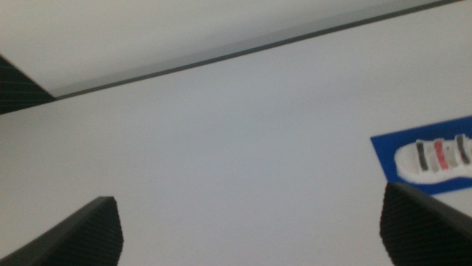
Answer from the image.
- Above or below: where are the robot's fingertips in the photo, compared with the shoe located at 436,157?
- below
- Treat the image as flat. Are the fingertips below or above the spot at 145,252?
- above
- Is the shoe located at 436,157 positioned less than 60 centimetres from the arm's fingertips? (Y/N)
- Y
